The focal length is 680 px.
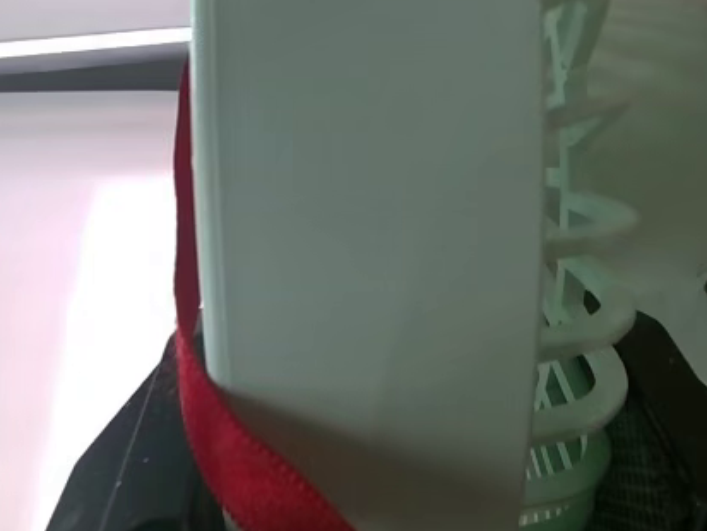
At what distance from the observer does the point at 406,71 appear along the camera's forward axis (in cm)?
5.5

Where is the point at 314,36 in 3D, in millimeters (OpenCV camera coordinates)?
(-3, -19, 55)

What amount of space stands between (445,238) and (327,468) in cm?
2.3

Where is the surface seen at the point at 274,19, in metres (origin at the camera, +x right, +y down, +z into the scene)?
(-0.006, -0.020, 0.055)

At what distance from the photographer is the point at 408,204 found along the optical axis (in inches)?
2.20

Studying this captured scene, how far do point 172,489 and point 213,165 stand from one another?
0.095ft

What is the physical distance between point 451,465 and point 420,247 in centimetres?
2.0

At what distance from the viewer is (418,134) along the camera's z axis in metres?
0.056

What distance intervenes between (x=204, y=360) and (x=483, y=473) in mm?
27

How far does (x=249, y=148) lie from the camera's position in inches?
2.17

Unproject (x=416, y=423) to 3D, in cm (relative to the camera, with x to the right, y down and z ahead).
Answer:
(0.5, 1.4, 5.8)

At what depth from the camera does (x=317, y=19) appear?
55mm

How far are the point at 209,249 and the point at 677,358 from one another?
59 mm

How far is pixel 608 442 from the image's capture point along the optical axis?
72mm

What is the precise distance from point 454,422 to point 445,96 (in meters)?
0.028

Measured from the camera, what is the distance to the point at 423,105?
5.6cm

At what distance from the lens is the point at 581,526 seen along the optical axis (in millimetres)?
71

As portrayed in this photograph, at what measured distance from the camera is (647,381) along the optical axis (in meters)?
0.073
